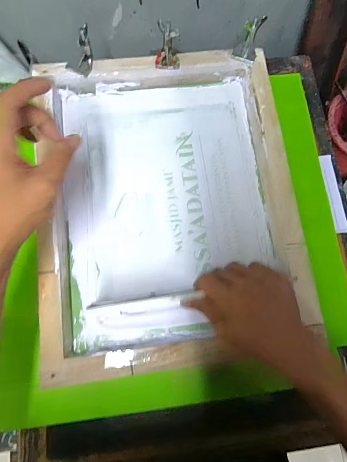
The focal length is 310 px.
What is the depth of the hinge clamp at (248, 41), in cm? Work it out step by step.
Edges: (256, 16), (242, 59)
Actual size ≈ 7.0 cm
Size in pixels = √((256 - 242)² + (59 - 16)²) = 45 px
Depth = focal length × actual size / size in pixels = 310 × 7.0 / 45 = 48.2 cm
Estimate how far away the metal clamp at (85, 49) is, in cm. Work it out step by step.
Edges: (86, 22), (85, 76)
Actual size ≈ 8.0 cm
Size in pixels = √((86 - 85)² + (76 - 22)²) = 54 px
Depth = focal length × actual size / size in pixels = 310 × 8.0 / 54 = 45.9 cm
